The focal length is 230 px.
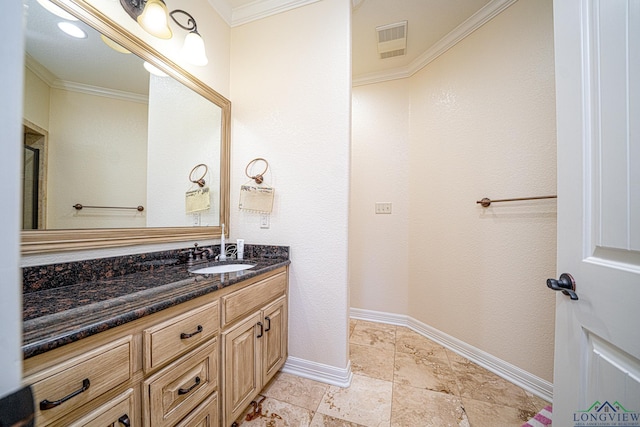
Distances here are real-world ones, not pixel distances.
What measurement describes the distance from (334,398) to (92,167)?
1.82m

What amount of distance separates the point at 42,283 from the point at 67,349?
0.54 meters

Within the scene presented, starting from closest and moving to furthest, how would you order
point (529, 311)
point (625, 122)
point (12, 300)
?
point (12, 300) → point (625, 122) → point (529, 311)

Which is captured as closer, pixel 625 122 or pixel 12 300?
pixel 12 300

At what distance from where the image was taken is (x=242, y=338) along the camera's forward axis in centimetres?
116

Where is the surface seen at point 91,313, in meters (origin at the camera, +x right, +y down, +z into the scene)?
(-0.67, 0.29, 0.66)

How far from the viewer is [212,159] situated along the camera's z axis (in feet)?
5.45

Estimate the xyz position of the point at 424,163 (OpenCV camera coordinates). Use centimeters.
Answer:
(101, -48, 217)

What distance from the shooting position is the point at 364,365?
1.70 meters

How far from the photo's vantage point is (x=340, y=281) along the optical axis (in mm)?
1521

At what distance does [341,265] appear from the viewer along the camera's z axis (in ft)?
4.99

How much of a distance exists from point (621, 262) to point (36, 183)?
192 cm

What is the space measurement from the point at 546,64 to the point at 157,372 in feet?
8.31

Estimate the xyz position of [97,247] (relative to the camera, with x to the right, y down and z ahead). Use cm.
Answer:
(-105, 16, 106)

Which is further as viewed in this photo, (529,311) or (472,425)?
(529,311)

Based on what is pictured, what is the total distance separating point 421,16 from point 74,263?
2.69m

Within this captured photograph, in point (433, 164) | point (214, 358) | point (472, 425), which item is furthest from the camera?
point (433, 164)

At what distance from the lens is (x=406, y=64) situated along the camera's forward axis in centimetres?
229

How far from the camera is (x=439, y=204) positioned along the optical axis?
6.72 feet

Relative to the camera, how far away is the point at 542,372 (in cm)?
141

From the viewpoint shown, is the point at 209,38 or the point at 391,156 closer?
the point at 209,38

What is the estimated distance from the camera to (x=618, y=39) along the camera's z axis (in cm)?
58

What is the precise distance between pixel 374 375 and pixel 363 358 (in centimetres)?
20
